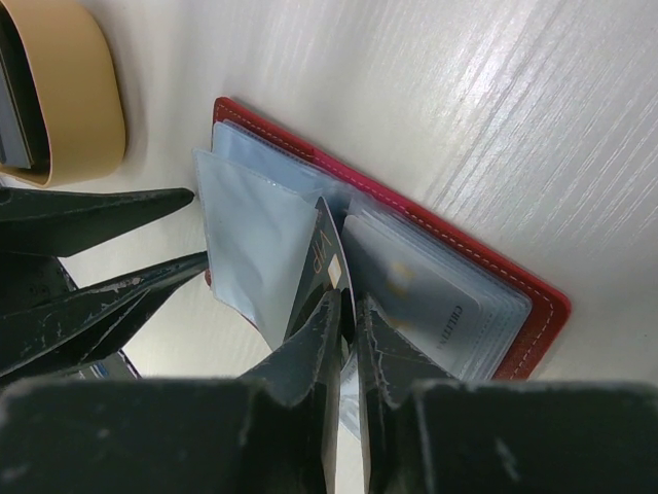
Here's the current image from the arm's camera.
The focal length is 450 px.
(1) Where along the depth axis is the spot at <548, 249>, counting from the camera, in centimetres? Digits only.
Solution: 11.8
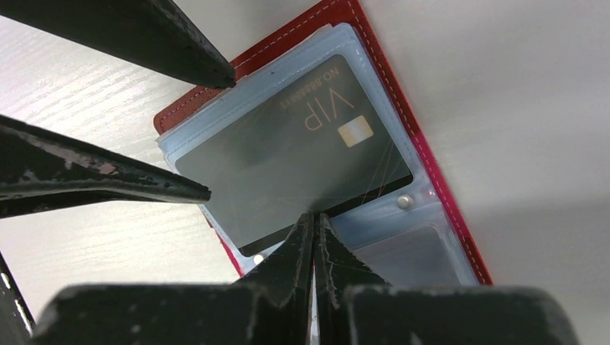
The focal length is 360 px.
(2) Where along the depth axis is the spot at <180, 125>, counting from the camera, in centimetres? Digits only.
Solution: 15.8
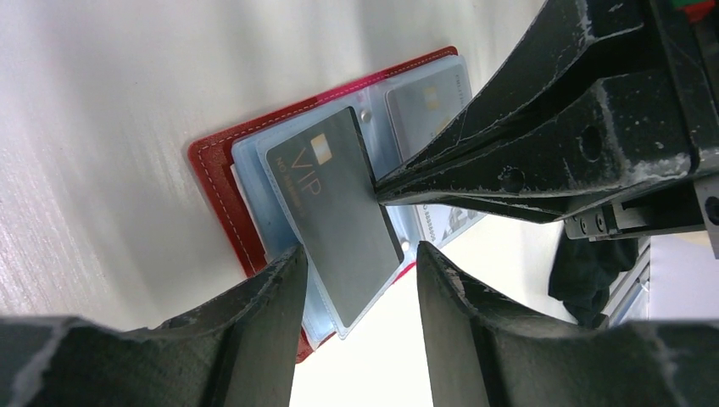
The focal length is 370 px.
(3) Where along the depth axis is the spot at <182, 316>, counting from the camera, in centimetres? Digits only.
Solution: 7.8
